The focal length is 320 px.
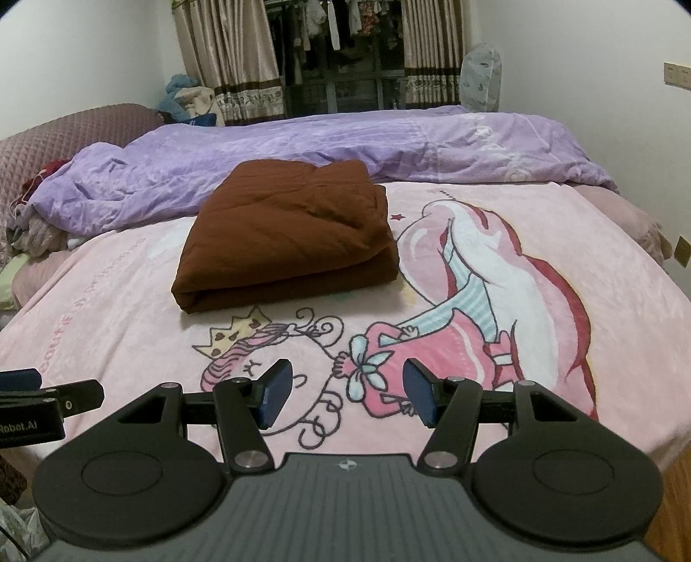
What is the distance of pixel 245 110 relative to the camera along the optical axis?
2.221 meters

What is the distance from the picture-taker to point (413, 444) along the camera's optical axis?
232 mm

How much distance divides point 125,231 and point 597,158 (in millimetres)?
1949

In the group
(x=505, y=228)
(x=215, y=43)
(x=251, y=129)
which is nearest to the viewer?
(x=505, y=228)

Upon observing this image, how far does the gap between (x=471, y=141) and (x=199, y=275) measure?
796 millimetres

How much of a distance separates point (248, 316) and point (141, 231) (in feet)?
1.710

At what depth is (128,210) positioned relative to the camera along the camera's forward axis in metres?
0.714

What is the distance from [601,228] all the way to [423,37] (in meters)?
2.461

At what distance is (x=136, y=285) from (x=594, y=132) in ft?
6.177

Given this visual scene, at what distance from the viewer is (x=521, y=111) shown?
1794 millimetres

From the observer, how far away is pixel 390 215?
568 mm

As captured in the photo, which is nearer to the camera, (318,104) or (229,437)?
(229,437)

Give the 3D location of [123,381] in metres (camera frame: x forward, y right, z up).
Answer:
(0.296, -0.266, -0.112)

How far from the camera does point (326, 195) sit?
38.6cm

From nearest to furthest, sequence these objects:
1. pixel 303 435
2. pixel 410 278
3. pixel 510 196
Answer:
pixel 303 435 → pixel 410 278 → pixel 510 196

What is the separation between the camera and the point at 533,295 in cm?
35.4

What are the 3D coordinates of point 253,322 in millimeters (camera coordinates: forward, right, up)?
(369, -114, -43)

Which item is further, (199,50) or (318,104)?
(318,104)

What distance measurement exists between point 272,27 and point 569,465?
12.020 feet

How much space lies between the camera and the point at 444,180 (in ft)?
2.261

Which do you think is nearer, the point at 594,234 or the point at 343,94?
the point at 594,234

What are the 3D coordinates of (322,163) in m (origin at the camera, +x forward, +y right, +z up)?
(0.749, -0.066, 0.303)

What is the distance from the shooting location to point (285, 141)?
92.4cm
